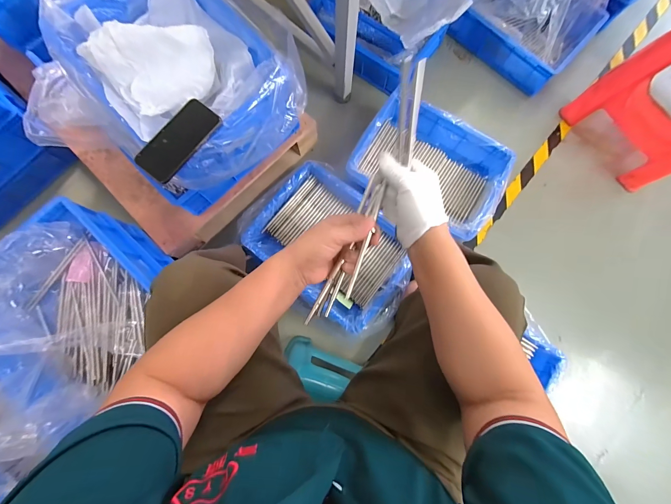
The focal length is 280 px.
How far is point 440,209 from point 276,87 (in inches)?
16.17

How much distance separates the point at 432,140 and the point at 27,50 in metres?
1.119

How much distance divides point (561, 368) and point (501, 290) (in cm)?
52.9

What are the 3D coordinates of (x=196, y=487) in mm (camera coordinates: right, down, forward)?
(-104, 176, 212)

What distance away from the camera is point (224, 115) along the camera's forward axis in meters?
0.539

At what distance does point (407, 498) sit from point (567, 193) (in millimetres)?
1252

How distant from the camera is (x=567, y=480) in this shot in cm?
20.8

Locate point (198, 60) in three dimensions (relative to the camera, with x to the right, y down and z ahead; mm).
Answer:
(-277, -386, 573)

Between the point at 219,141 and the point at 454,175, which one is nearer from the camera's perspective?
the point at 219,141

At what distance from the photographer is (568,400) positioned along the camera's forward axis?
860mm

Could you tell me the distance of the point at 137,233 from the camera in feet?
2.503

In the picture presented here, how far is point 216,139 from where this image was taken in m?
0.529

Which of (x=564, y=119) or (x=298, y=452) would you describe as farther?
(x=564, y=119)

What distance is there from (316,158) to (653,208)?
112.9 centimetres

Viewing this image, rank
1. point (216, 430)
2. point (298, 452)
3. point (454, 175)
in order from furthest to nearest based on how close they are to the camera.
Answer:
point (454, 175) > point (216, 430) > point (298, 452)

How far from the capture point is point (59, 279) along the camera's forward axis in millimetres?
613

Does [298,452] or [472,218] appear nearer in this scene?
[298,452]

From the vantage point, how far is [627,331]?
84.1cm

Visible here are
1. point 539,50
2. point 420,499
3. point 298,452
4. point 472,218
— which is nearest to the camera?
point 420,499

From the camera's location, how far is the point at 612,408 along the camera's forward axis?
81.6 cm

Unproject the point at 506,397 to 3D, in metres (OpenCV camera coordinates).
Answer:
(0.175, 0.149, 0.291)

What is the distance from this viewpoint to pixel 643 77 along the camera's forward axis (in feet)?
2.600

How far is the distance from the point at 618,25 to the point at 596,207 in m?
0.745
